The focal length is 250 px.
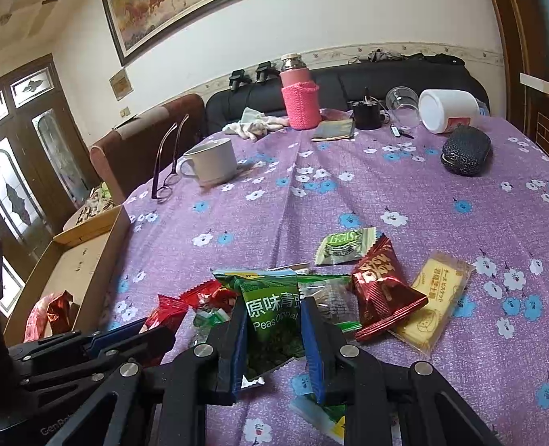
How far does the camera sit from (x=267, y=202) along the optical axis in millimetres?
317

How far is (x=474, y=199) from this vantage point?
214 millimetres

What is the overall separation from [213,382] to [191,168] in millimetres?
365

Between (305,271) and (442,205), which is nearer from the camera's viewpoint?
(305,271)

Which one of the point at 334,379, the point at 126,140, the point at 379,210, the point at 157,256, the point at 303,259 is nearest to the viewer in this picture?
the point at 334,379

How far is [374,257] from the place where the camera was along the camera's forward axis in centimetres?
16.1

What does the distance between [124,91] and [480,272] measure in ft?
9.40

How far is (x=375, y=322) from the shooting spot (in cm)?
14.0

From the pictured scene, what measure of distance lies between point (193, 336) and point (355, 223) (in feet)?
0.60

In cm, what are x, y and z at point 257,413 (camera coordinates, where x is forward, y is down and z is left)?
(12.1, 11.8, 1.1)

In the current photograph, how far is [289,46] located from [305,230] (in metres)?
1.66

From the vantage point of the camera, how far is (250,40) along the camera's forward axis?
1414 millimetres

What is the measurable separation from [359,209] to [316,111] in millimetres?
367

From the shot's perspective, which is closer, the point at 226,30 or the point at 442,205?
the point at 442,205

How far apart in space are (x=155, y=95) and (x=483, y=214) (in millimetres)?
2476

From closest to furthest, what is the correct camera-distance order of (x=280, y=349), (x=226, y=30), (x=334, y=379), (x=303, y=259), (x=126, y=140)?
(x=334, y=379) < (x=280, y=349) < (x=303, y=259) < (x=126, y=140) < (x=226, y=30)

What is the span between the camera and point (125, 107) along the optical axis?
207.5 cm

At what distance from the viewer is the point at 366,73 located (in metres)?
1.19

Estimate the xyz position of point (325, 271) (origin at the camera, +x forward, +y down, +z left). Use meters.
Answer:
(0.205, 0.041, -0.043)

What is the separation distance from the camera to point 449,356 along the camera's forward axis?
11.2cm

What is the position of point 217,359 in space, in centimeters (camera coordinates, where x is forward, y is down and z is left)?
(7.3, 4.6, 1.9)

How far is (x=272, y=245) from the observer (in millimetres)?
244

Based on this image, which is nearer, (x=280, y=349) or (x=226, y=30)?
(x=280, y=349)
